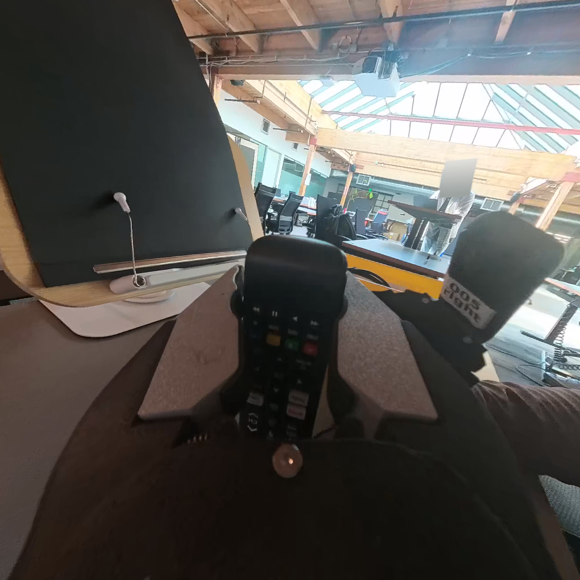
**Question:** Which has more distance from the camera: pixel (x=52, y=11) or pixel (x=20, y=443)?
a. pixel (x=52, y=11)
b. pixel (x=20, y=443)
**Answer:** a

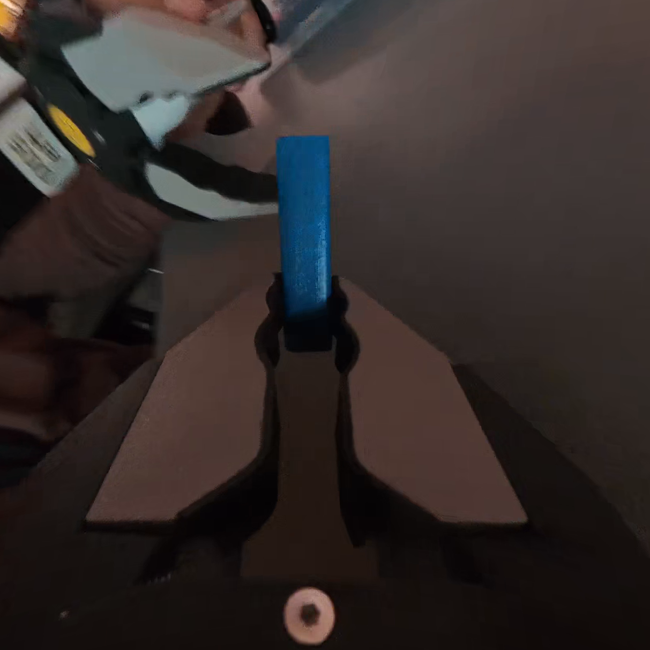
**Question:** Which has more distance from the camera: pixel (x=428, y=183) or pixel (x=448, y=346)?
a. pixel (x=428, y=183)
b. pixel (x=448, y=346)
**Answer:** a

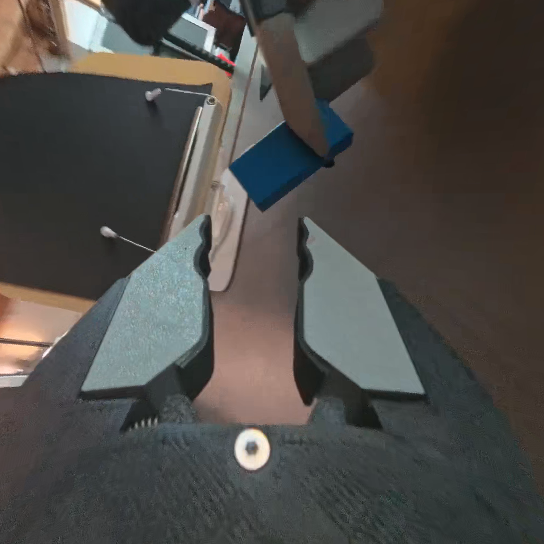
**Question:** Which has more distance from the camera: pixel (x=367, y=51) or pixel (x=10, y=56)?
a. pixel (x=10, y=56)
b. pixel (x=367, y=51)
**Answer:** a

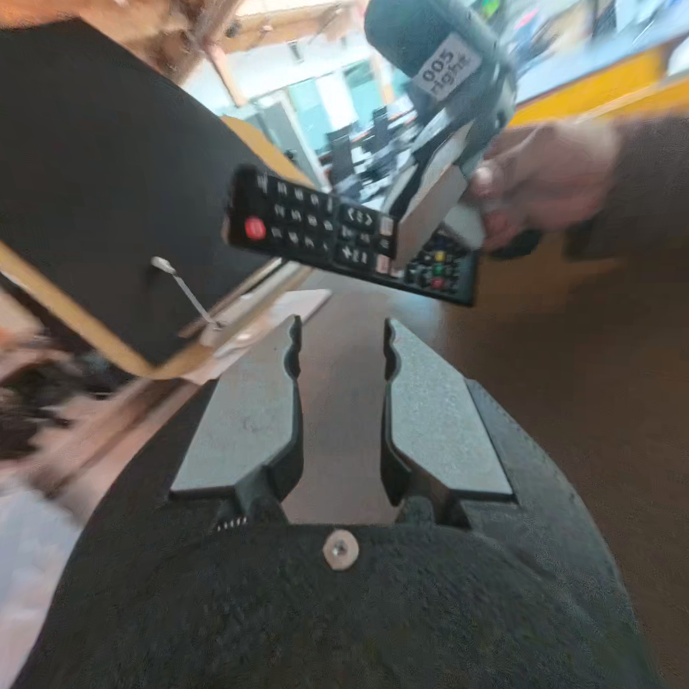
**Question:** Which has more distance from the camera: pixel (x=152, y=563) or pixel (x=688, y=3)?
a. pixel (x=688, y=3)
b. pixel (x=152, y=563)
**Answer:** a

